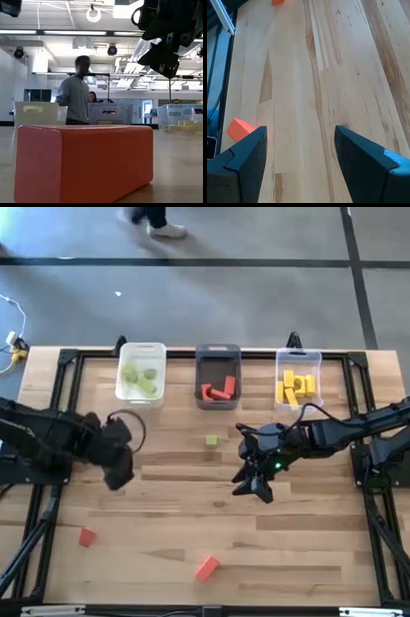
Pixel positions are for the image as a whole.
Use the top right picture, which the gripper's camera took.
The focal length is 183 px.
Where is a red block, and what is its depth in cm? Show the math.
Location: (240, 129)
Opposite edges: (233, 140), (245, 121)
Apparent size = sqrt((245 - 233)**2 + (140 - 121)**2) = 22 px
Physical size ~ 3.8 cm
Distance from the camera = focal length * physical size / apparent size = 183 * 3.8 / 22 = 31.6 cm
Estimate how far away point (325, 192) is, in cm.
22.3
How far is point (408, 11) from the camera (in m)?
0.241
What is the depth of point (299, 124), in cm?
27.8
